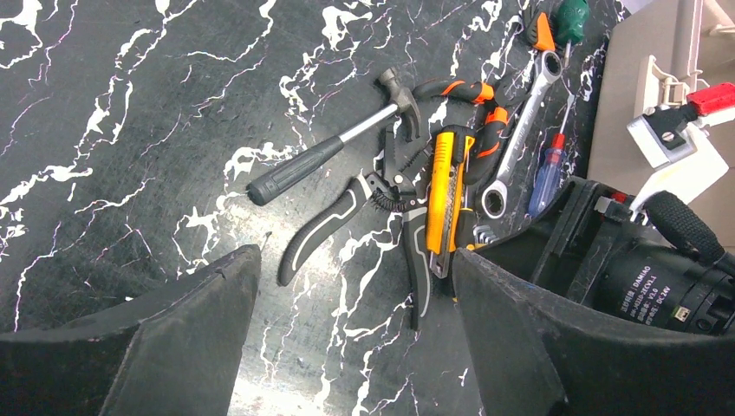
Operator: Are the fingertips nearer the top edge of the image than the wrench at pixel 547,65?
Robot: nope
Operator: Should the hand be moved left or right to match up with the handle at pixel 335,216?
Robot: left
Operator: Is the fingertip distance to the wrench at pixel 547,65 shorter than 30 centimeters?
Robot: nope
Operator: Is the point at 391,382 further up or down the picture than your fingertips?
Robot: down
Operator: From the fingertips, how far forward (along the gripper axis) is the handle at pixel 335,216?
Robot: 10.0 centimeters
